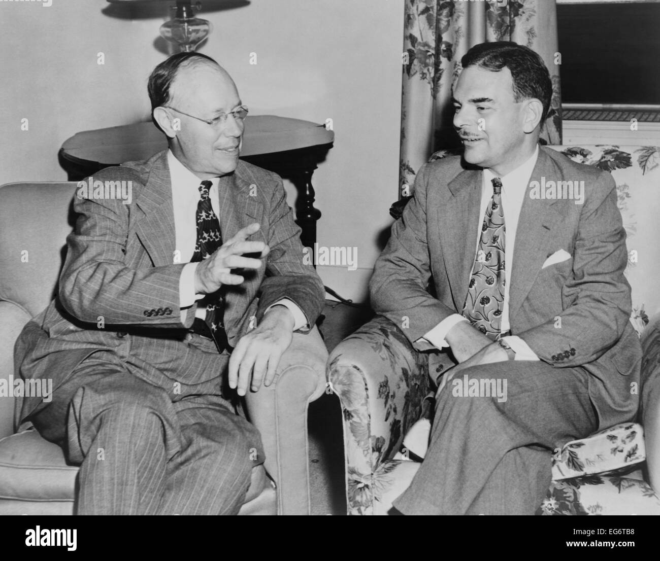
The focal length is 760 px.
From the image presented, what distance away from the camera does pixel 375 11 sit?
3.18 meters

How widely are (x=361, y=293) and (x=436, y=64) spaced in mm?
1132

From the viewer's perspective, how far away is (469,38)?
279 centimetres

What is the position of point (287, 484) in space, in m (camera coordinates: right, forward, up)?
(-0.09, 1.60, -0.43)

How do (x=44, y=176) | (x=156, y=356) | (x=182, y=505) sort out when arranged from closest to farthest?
1. (x=182, y=505)
2. (x=156, y=356)
3. (x=44, y=176)

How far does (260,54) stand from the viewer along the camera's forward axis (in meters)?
3.35

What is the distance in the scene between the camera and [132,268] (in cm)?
171

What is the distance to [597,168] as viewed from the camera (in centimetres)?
180

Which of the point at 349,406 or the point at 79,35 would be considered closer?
the point at 349,406

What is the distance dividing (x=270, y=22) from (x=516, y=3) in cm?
112

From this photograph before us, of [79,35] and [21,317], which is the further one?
[79,35]

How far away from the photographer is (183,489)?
146 centimetres

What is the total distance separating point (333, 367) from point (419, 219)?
528 mm

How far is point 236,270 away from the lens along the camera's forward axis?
1.83 metres

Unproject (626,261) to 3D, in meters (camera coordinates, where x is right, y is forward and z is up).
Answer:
(0.69, 1.77, 0.04)

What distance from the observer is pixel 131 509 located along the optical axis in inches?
54.0

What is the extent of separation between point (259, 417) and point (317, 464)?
0.77 meters

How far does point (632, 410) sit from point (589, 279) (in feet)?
1.00

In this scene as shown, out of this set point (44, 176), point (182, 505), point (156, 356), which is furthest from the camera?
point (44, 176)

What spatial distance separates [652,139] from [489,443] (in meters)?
1.93

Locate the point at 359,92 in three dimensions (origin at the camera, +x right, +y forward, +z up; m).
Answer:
(0.13, 3.29, 0.81)

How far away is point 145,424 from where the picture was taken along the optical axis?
1.43 metres
